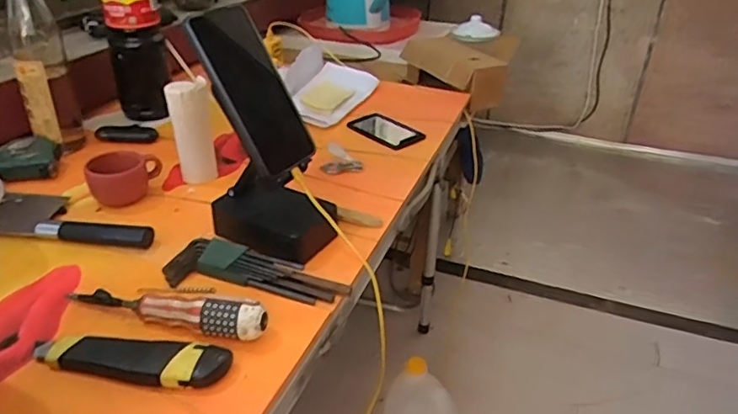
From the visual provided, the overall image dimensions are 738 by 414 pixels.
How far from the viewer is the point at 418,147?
2.689ft

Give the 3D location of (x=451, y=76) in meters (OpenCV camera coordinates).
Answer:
(0.151, -0.237, 1.052)

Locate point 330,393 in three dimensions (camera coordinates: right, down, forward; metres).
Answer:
(-0.062, 0.303, 0.935)

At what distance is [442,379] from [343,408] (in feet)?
1.158

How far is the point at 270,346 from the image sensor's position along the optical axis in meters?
0.488

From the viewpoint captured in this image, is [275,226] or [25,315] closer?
[25,315]

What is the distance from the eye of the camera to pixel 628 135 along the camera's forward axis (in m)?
2.065

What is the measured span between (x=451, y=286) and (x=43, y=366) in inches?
40.89

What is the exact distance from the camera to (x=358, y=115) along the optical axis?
919mm

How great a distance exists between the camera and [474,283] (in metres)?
1.404

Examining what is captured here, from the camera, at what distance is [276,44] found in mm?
1156

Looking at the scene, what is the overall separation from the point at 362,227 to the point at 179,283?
0.666 feet

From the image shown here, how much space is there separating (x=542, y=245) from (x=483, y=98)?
626 millimetres

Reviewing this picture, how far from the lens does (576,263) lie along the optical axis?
4.817ft

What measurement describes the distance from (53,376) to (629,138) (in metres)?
2.068

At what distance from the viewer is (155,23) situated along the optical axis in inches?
31.87

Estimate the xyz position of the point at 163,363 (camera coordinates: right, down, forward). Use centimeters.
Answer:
(-15.9, 12.1, 44.6)

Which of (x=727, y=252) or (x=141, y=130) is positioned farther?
(x=727, y=252)

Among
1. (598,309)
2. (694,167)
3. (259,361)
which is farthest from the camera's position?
(694,167)

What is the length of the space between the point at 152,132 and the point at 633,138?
5.824 ft

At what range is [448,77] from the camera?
3.470 ft

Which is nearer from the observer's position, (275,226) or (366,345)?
(275,226)

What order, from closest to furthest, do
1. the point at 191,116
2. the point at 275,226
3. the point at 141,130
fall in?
the point at 275,226 < the point at 191,116 < the point at 141,130
